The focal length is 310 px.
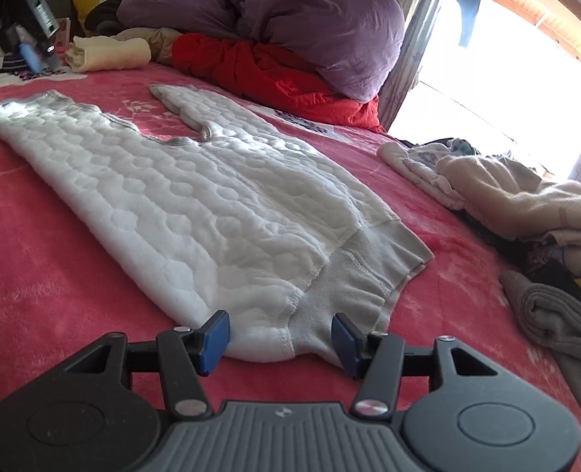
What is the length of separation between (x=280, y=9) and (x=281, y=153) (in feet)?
1.65

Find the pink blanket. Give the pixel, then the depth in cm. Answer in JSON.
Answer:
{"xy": [37, 236], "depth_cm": 14.7}

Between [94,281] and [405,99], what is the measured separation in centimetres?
239.0

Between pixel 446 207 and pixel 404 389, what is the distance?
448mm

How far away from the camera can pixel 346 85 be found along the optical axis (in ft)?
2.36

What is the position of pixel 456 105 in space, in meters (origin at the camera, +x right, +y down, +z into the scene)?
(1.844, -1.454, 2.816)

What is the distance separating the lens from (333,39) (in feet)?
1.98

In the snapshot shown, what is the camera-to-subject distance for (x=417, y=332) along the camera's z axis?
0.699 ft

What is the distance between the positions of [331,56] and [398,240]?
0.54 m

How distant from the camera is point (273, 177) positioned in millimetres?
293

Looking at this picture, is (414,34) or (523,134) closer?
(414,34)

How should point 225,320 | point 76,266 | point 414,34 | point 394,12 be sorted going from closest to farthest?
point 225,320
point 76,266
point 394,12
point 414,34

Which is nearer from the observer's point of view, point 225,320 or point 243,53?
point 225,320

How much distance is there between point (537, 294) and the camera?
265mm

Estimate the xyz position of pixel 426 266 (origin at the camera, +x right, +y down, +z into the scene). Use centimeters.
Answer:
(14.5, 3.1, 30.1)

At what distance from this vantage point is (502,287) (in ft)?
1.14

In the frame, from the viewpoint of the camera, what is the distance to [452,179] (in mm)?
508

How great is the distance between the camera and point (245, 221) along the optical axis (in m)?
0.23
